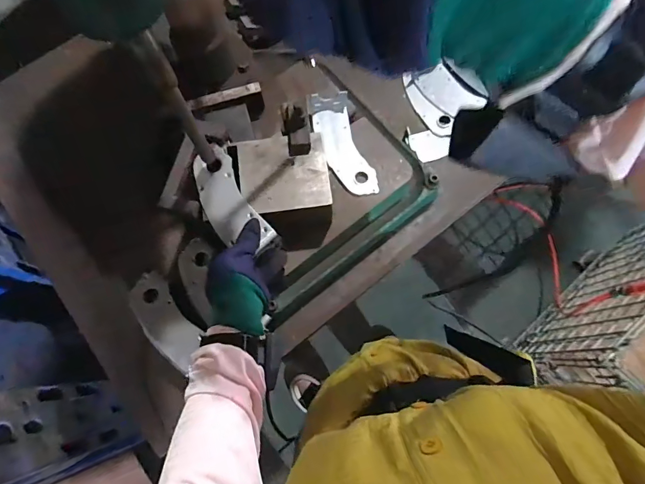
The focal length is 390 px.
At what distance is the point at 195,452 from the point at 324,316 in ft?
1.00

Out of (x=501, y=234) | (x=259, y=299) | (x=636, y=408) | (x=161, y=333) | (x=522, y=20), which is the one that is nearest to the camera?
(x=522, y=20)

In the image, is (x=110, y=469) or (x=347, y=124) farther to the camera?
(x=110, y=469)

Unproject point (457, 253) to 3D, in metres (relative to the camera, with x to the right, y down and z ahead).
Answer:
(0.482, 0.041, 1.421)

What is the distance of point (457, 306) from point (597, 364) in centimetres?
60.1

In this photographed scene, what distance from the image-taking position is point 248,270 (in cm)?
49.5

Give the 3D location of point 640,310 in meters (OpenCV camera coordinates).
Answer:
(0.631, 0.137, 0.791)

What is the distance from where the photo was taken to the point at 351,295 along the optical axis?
2.146 ft

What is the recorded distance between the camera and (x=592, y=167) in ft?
0.70

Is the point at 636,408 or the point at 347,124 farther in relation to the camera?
the point at 347,124

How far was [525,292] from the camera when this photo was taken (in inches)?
53.61

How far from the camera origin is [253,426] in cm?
41.9

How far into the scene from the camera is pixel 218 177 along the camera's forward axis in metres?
0.56

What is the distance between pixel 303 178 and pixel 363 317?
90.8 cm

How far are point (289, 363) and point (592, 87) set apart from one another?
49.17 inches

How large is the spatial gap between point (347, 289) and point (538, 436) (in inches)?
17.35

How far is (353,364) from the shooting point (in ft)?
1.58

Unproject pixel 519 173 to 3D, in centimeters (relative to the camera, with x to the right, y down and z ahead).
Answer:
(10.2, -3.6, 20.8)

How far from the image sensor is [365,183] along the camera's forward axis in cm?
63.5

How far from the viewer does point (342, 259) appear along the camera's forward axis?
648mm

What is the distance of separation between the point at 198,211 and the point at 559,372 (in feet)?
3.03

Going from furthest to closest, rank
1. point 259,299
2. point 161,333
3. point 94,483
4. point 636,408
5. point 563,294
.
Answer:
point 563,294
point 94,483
point 161,333
point 259,299
point 636,408

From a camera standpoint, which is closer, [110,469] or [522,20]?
[522,20]
